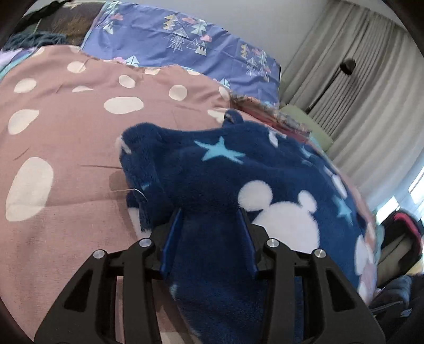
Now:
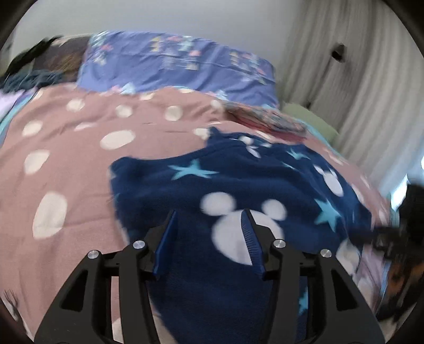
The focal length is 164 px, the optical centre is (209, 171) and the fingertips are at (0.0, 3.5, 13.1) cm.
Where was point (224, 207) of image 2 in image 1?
[263, 199]
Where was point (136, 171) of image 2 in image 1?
[156, 142]
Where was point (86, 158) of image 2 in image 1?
[83, 123]
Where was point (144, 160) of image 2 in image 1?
[165, 129]
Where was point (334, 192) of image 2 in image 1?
[341, 193]
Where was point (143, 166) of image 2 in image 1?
[164, 136]
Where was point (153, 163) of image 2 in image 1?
[175, 135]
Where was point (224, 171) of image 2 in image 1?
[251, 155]
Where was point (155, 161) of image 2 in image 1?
[176, 132]
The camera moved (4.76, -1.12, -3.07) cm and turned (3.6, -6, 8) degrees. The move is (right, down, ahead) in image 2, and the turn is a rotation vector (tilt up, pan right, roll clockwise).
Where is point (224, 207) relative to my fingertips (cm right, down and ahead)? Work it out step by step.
In image 1: (263, 199)
Lens distortion: small
With the camera's turn undone = (263, 199) rotated by (-3.6, 6, -8) degrees = (288, 202)
Disparity in x = 288 − 224 = 64 px
Pixels from centre = 288 − 209 = 79 px
Depth = (focal length × move right − pixels from centre × move ahead) / disparity = (164 × 4.76 − 79 × (-3.07)) / 64 = (780.64 − (-242.53)) / 64 = 1023.17 / 64 = 16.0 cm
Right of the camera = (x − centre x) × depth / focal length = (224 − 209) × 16.0 / 164 = 1.5 cm
Down from the camera = (y − centre y) × depth / focal length = (207 − 171) × 16.0 / 164 = 3.5 cm
From the fingertips = (right, down, depth) − fingertips = (1.5, 3.5, 16.0) − (0.0, 3.5, 13.1) = (1.5, 0.0, 2.9) cm
Between the fingers? no
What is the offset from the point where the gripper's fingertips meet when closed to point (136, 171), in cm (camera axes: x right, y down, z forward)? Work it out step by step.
In image 1: (156, 142)
Lens distortion: too large to triangulate
Depth ≈ 16.2 cm
Right of the camera ≈ -7.8 cm
Down from the camera ≈ 0.0 cm
From the fingertips = (right, down, depth) − fingertips = (-7.8, 0.0, 16.2) − (0.0, 3.5, 13.1) = (-7.8, -3.5, 3.1) cm
Between the fingers? no
